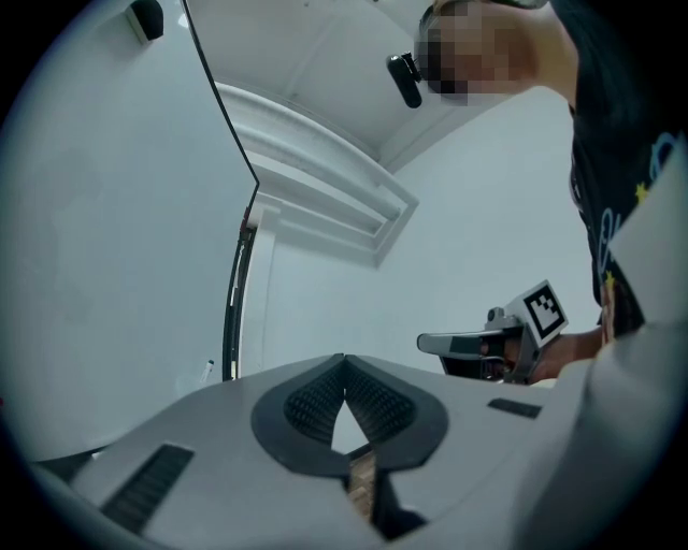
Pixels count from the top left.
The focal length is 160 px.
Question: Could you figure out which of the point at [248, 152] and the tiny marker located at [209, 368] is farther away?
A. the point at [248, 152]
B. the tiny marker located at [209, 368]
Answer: A

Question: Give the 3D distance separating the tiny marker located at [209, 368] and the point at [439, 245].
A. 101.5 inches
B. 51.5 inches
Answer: B

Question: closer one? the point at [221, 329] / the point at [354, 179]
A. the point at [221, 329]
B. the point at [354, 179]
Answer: A

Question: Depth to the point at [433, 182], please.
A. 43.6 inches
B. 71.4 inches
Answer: A

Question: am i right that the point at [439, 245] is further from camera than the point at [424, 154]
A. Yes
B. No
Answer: B

